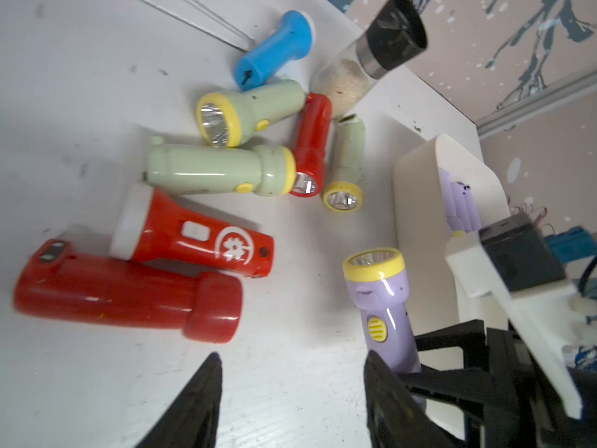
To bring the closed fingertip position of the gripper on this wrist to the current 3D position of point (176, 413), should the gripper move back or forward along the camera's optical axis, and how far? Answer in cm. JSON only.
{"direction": "back", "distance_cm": 2.9}

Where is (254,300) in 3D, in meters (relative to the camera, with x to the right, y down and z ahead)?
(-0.041, 0.065, 0.230)

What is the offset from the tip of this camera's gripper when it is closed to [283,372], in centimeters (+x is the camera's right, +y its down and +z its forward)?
(-1.1, 7.8, 13.6)

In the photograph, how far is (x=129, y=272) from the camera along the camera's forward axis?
15.2 centimetres

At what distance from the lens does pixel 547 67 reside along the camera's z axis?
0.599 metres

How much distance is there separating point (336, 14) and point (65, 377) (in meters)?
0.539

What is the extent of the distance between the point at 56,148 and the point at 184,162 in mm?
84

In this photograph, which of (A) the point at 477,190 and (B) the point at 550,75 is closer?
(A) the point at 477,190

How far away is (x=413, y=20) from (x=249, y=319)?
1.089 feet

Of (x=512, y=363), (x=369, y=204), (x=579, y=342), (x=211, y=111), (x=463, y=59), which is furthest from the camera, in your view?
(x=463, y=59)

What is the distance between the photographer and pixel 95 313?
0.456 ft

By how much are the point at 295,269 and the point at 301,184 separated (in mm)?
83

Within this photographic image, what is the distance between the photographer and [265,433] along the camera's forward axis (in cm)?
21.1

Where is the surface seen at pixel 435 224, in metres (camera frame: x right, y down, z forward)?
(0.173, 0.001, 0.324)

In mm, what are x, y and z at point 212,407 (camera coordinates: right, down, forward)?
(-29, 57, 84)

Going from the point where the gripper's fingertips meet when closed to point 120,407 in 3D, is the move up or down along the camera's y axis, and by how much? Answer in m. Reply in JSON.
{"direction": "down", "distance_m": 0.062}

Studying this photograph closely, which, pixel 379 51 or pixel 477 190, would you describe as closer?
pixel 379 51

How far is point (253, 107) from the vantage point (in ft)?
0.741

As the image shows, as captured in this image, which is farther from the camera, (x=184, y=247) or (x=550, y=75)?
(x=550, y=75)

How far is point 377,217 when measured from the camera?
1.202ft

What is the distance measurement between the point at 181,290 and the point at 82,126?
13.6cm

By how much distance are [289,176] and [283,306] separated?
117mm

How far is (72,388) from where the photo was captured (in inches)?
5.90

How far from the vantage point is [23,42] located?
0.551 feet

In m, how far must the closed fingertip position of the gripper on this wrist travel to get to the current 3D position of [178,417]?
0.042

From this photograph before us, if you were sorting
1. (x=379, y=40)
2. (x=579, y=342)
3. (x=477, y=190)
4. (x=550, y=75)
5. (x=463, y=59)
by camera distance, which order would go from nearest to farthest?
(x=579, y=342) < (x=379, y=40) < (x=477, y=190) < (x=463, y=59) < (x=550, y=75)

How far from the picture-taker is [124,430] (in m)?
0.160
